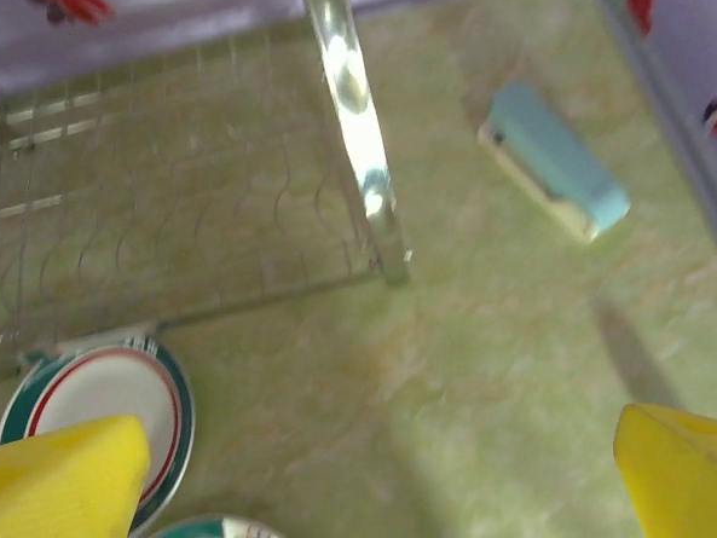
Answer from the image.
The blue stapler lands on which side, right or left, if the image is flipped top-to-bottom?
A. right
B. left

A.

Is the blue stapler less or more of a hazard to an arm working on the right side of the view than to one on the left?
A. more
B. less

A.

